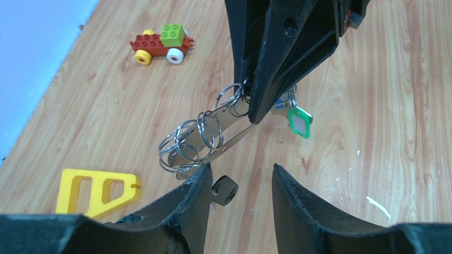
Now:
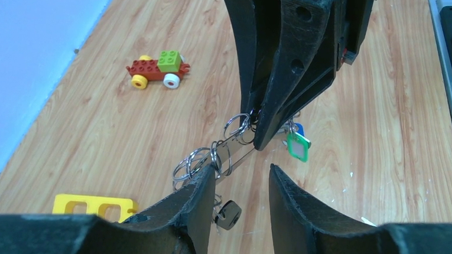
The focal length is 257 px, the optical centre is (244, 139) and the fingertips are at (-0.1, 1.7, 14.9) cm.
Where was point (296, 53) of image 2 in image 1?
[288, 10]
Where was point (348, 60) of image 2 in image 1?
[354, 24]
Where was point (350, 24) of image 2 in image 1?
out of view
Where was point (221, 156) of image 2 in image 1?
[211, 127]
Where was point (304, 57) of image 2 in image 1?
[297, 15]
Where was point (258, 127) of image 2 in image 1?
[252, 98]
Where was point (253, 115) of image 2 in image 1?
[247, 85]
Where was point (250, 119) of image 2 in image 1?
[243, 88]
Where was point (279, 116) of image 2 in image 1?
[276, 87]
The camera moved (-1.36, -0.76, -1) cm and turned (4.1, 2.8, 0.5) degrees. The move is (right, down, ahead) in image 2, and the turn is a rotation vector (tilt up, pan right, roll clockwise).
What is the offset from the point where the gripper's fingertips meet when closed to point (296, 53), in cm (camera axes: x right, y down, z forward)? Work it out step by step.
Same point in image 1: (288, 10)
Lens distortion: small
With the camera's turn undone = (288, 10) rotated by (-4.1, -2.8, -0.5) degrees = (273, 33)
Parallax in x = 273 - 296 = -23 px
Pixels from centre = 273 - 244 = 29 px
Depth = (focal length · move right - pixels from centre · move ahead) / parallax = (257 · (-1.36) - 29 · (-1)) / (-23) = (-349.52 - (-29)) / (-23) = -320.52 / (-23) = 13.9 cm
Right of the camera = (x - centre x) · depth / focal length = (296 - 244) · 13.9 / 257 = 2.8 cm
Down from the camera = (y - centre y) · depth / focal length = (53 - 139) · 13.9 / 257 = -4.7 cm
Offset = (right, down, depth) - fingertips = (2.8, -4.7, 13.9) - (-0.1, 1.7, 14.9) = (2.9, -6.4, -1.0) cm
Between the fingers? no
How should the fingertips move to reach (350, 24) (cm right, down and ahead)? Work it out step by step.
Same point in image 1: out of view, so can't triangulate
Estimated depth ≈ 15.5 cm
Right of the camera ≈ 6.5 cm
Down from the camera ≈ -7.1 cm
Offset = (right, down, depth) - fingertips = (6.5, -7.1, 15.5) - (-0.1, 1.7, 14.9) = (6.6, -8.8, 0.6) cm
Between the fingers? no
